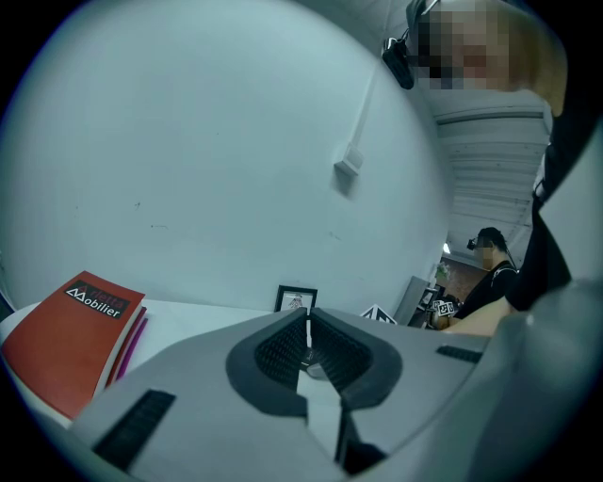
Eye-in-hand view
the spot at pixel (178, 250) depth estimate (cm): 29.6
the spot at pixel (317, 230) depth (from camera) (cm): 46.8
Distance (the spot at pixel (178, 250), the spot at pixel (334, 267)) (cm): 50.8
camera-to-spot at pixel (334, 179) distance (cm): 45.6
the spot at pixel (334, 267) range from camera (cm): 53.8
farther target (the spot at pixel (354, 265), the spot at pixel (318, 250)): spot at pixel (354, 265)
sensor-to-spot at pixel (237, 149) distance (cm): 31.0
